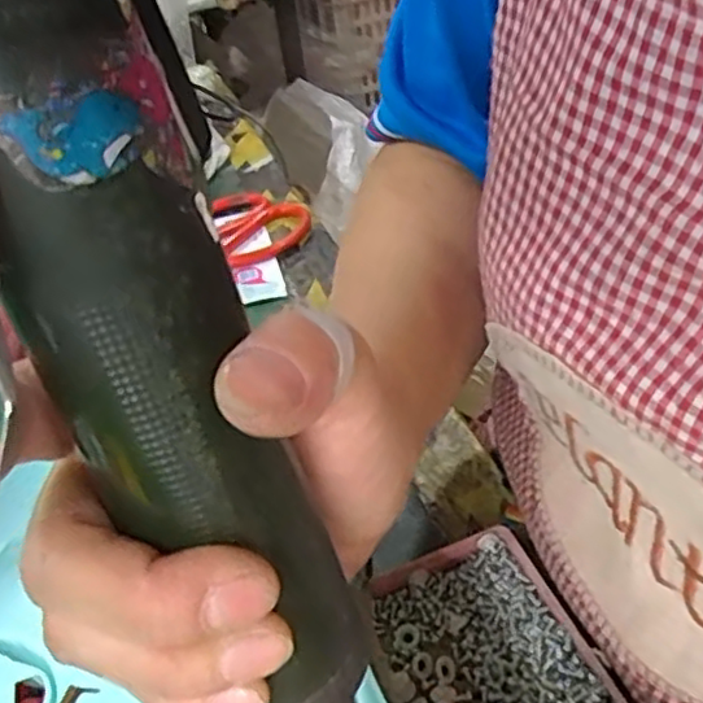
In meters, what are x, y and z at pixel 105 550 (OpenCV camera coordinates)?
(-0.047, 0.038, 0.153)

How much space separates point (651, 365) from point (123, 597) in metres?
0.122

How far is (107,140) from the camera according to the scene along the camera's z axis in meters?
0.126

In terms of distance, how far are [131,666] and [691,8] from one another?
0.166 m

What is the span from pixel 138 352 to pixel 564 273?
0.110 m

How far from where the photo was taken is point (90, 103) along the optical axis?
12.2 cm

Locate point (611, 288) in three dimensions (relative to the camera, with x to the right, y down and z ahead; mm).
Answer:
(61, -15, 186)

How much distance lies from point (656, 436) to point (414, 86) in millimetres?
194

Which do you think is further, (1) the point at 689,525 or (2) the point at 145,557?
(1) the point at 689,525

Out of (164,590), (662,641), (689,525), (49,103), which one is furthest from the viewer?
(662,641)

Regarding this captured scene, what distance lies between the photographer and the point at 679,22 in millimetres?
153

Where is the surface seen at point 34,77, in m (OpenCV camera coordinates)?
(-0.048, -0.042, 0.117)

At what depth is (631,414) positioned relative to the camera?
18.6 centimetres

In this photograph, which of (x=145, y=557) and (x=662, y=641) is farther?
(x=662, y=641)

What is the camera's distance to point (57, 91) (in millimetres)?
119

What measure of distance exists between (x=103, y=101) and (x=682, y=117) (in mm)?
117

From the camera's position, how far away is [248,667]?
0.160 m

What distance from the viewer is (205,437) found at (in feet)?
0.486

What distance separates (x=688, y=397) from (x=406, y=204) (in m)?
0.165

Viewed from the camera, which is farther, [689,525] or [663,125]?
[689,525]

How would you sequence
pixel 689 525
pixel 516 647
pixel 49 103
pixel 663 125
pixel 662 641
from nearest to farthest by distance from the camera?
pixel 49 103
pixel 663 125
pixel 689 525
pixel 662 641
pixel 516 647

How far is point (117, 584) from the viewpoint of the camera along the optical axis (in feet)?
0.488

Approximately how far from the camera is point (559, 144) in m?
0.191
